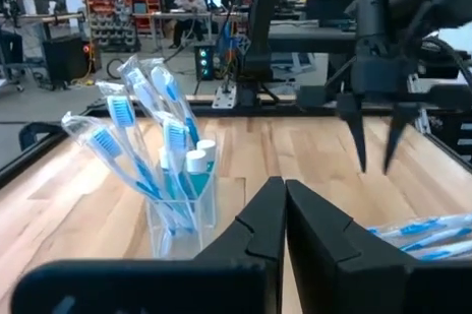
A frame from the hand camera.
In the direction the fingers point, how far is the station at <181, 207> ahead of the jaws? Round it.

20 cm.

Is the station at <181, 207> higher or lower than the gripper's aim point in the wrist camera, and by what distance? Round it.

14 cm down.

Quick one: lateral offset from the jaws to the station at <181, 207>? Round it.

9 cm left.

